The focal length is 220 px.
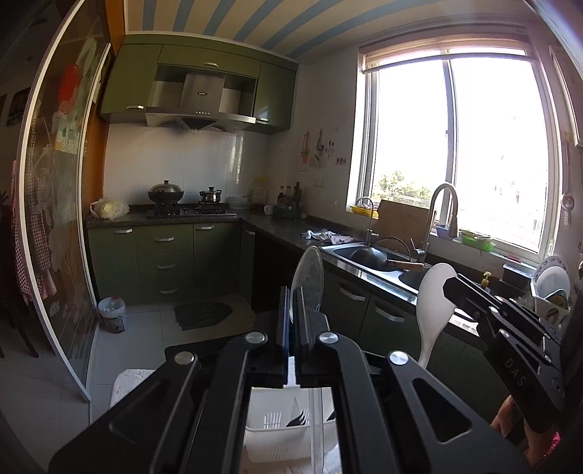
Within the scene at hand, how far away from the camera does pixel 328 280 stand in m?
0.97

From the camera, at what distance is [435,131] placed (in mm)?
1059

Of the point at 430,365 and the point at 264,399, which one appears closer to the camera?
the point at 264,399

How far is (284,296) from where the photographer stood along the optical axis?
11.2 cm

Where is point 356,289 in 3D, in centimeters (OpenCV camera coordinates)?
(25.8, 19.5, 83.0)

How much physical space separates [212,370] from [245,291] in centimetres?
188.7

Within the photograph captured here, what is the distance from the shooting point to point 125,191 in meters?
1.66

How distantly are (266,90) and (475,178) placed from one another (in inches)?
72.78

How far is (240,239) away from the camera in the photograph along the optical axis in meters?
1.83

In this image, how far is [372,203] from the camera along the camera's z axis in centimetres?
141.2

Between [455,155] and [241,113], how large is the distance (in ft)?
6.21

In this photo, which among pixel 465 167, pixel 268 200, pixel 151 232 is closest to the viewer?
pixel 465 167

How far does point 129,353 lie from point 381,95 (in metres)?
2.57

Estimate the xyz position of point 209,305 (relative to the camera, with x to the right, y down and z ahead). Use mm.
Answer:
(-715, 596, 1859)

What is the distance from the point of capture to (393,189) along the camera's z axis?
140.0 cm

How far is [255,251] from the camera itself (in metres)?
1.60

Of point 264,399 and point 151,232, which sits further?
point 151,232
